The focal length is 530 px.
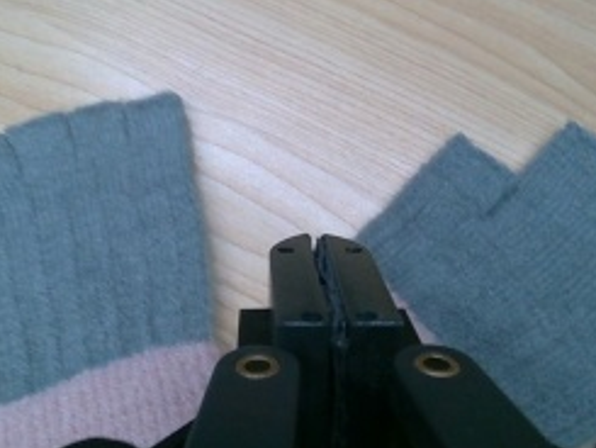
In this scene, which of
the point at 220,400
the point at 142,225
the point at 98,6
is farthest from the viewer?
the point at 98,6

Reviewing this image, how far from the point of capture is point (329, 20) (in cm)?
23.4

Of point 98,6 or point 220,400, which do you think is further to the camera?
point 98,6

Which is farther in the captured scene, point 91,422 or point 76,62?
point 76,62

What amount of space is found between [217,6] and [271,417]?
21.5 cm

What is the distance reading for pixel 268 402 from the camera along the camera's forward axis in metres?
0.062

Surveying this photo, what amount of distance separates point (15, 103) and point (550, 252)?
0.717ft

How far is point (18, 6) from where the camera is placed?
235mm

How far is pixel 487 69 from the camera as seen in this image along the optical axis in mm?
224

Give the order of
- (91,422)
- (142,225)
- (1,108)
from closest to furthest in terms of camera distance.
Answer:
1. (91,422)
2. (142,225)
3. (1,108)

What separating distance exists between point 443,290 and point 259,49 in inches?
4.93

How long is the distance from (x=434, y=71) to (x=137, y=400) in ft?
0.563

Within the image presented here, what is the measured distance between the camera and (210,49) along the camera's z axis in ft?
0.745

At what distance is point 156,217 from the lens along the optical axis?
196 mm

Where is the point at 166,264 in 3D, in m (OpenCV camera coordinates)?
(-0.048, 0.015, 0.190)

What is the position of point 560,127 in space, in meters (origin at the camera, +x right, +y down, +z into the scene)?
(0.103, -0.038, 0.214)

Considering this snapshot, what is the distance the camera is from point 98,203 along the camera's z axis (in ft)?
0.645

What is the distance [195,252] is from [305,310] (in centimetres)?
11.9

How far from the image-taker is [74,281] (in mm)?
185

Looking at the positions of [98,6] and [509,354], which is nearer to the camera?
[509,354]

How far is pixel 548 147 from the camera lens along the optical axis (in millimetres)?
210

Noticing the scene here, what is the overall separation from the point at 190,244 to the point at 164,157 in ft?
0.126

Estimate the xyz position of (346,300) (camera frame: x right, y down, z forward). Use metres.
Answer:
(0.007, 0.012, 0.080)
